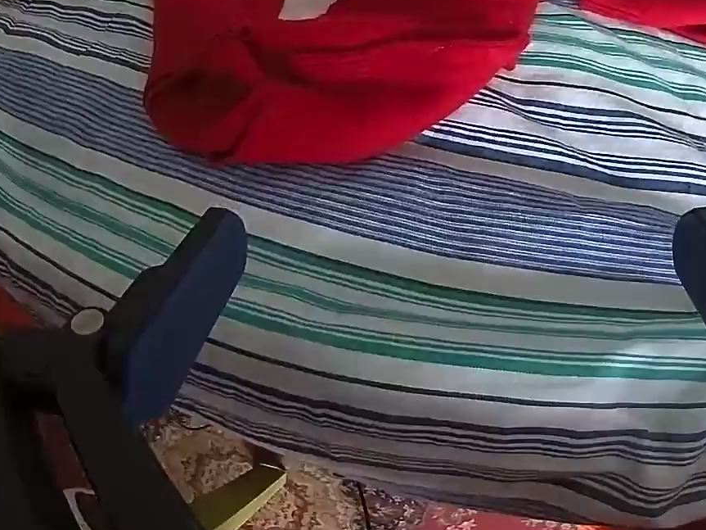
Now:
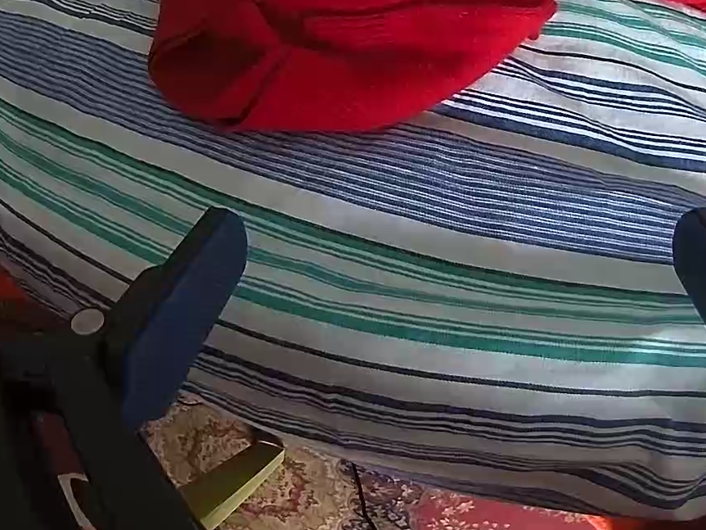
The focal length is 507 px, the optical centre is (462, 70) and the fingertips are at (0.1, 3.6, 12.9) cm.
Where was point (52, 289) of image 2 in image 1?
[56, 313]
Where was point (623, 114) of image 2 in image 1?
[598, 139]
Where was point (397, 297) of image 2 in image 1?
[381, 317]
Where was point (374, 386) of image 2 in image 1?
[359, 400]
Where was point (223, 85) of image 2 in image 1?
[214, 120]
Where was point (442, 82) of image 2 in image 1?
[422, 113]
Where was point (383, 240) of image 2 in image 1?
[367, 265]
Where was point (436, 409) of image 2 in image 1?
[419, 422]
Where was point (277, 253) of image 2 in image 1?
[267, 277]
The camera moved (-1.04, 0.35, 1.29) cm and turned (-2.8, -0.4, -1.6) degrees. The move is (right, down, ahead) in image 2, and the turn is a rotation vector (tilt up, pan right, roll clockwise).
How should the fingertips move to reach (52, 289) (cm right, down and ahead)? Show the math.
In image 1: (56, 313)
Lens distortion: too large to triangulate
Depth ≈ 18.1 cm
Right of the camera ≈ -21.5 cm
Down from the camera ≈ 11.5 cm
From the fingertips = (right, down, depth) − fingertips = (-21.5, 11.5, 18.1) − (0.1, 3.6, 12.9) = (-21.6, 7.9, 5.2) cm
If I closed now, would that point be between the fingertips? no
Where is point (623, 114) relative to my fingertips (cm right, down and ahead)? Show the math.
In image 1: (598, 139)
Lens distortion: too large to triangulate
Depth ≈ 27.0 cm
Right of the camera ≈ 8.9 cm
Down from the camera ≈ 2.4 cm
From the fingertips = (right, down, depth) − fingertips = (8.9, 2.4, 27.0) − (0.1, 3.6, 12.9) = (8.8, -1.2, 14.1) cm
If I closed now, would that point be between the fingertips? no
